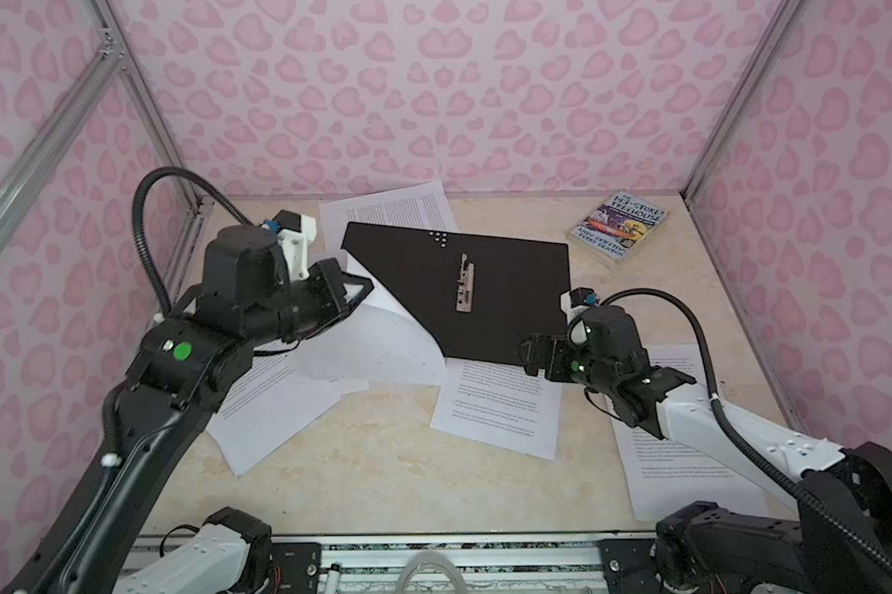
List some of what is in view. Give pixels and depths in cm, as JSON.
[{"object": "centre right printed sheet", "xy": [506, 406], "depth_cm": 90.8}, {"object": "coiled clear tube", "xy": [424, 556], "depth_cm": 78.6}, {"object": "colourful paperback book", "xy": [619, 225], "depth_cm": 114.7}]
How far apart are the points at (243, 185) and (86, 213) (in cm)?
38.9
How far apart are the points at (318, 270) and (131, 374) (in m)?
0.207
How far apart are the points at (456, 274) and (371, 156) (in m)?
0.336
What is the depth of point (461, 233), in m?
1.168
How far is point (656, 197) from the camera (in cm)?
124.8
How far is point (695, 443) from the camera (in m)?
0.580
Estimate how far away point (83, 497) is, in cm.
40.2
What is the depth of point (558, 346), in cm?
78.9
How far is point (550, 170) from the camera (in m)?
1.225
